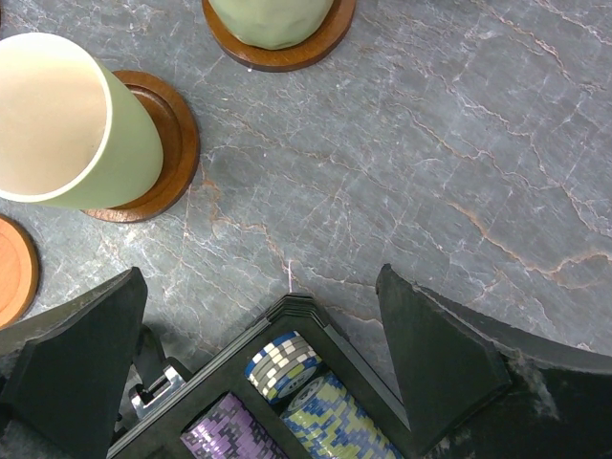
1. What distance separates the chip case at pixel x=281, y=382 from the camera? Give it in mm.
224
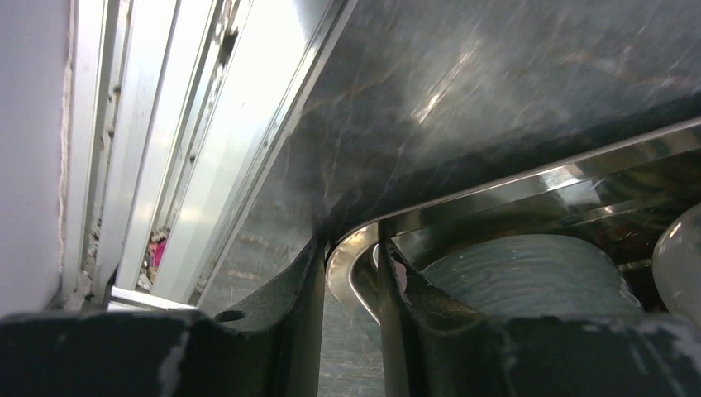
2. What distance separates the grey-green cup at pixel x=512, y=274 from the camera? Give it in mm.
137
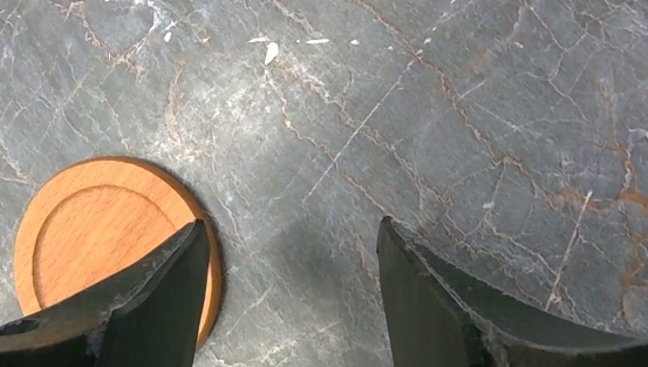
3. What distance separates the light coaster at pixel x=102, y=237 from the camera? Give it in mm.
193
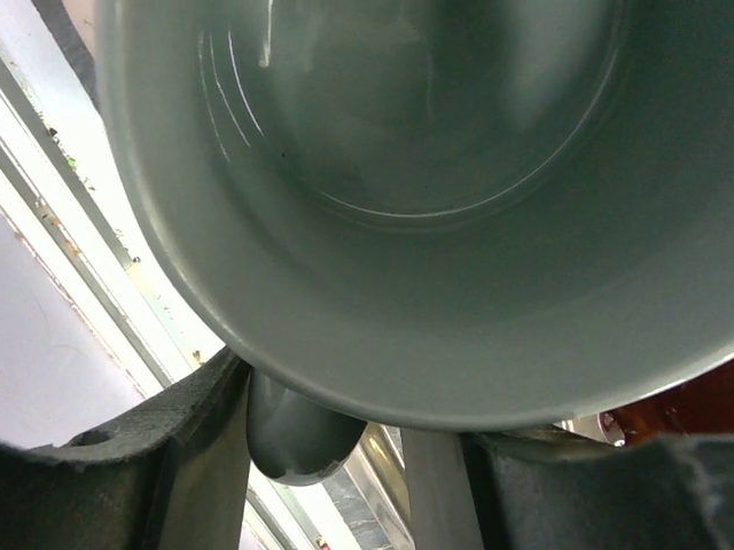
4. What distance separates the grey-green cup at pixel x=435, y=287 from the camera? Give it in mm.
93
